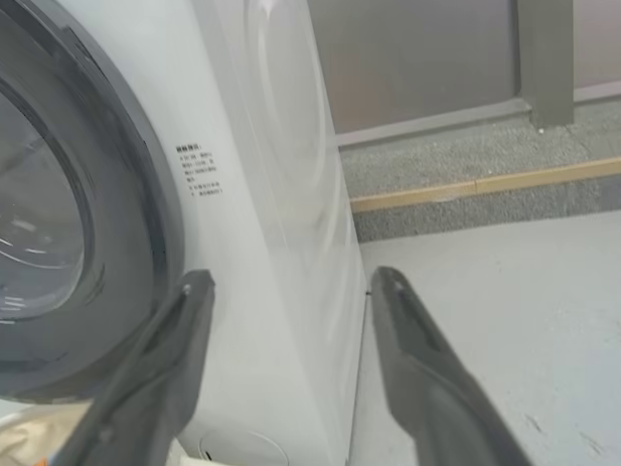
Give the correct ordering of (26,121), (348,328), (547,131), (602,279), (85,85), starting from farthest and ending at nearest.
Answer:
(547,131)
(602,279)
(348,328)
(26,121)
(85,85)

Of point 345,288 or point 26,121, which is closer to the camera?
point 26,121

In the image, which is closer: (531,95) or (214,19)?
(214,19)

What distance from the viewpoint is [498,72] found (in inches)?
48.81

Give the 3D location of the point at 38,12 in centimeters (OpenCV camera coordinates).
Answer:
(-20.4, -16.5, 35.4)

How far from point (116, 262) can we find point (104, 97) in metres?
0.157

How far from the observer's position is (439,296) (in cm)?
93.2

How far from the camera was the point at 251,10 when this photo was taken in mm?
475

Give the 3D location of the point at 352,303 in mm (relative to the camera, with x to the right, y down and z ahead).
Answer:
(66, 114, 810)

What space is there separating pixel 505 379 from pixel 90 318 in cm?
57.2

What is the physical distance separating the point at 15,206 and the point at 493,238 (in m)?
0.888

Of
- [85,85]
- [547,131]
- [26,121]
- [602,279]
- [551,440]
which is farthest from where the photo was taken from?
[547,131]

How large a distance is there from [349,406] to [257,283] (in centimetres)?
31.7

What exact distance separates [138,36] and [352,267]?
55.6 centimetres

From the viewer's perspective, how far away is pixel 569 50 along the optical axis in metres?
1.130

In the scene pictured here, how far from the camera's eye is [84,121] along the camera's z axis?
387mm

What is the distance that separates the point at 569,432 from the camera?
0.644m

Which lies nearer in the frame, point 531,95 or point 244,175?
point 244,175

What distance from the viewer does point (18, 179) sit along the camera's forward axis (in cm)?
48.6

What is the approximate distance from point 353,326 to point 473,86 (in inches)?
30.65

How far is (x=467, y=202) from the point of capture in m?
1.086

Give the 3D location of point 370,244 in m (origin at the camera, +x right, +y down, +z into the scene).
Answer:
(0.136, 0.026, 1.150)

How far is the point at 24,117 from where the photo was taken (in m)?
0.425
